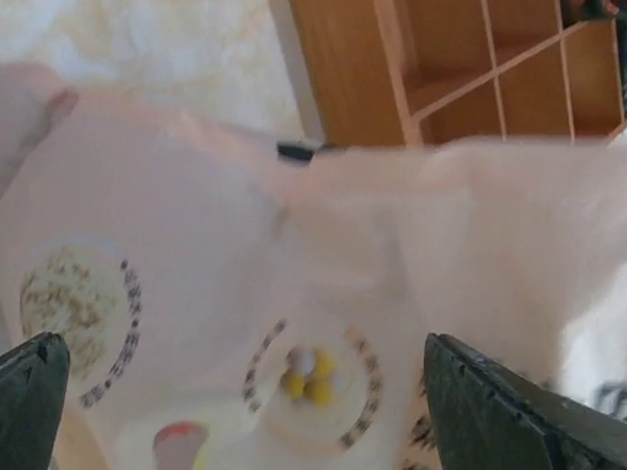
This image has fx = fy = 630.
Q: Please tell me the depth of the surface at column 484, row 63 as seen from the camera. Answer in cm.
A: 35.5 cm
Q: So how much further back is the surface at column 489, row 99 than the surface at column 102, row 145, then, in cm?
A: 18.0 cm
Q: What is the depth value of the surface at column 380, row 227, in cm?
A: 15.3 cm
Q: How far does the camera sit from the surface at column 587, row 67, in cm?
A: 48.7 cm
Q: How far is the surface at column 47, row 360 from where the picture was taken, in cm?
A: 12.8 cm
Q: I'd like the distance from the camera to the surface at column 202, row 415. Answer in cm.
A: 15.7 cm
